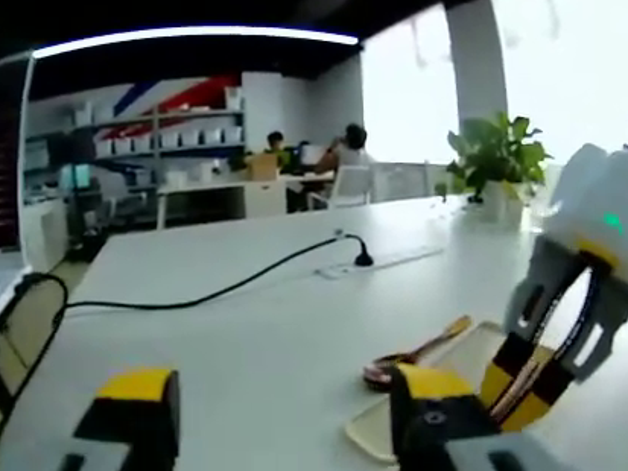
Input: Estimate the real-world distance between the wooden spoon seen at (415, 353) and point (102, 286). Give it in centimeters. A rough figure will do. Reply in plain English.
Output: A straight line from the wooden spoon seen at (415, 353) to point (102, 286) would be 53 cm long.
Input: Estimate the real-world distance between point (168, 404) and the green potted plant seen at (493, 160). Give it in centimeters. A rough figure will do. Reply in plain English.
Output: A straight line from point (168, 404) to the green potted plant seen at (493, 160) would be 107 cm long.
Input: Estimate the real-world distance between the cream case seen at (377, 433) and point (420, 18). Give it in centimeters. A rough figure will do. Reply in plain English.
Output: A straight line from the cream case seen at (377, 433) to point (420, 18) would be 401 cm long.
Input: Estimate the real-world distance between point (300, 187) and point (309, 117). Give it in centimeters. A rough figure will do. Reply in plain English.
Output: A straight line from point (300, 187) to point (309, 117) would be 241 cm long.
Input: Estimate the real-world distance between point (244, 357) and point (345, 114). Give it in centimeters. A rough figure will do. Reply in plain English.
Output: A straight line from point (244, 357) to point (345, 114) would be 496 cm long.
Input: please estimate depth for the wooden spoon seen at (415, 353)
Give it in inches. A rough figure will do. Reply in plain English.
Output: The wooden spoon seen at (415, 353) has a depth from the camera of 12 in.
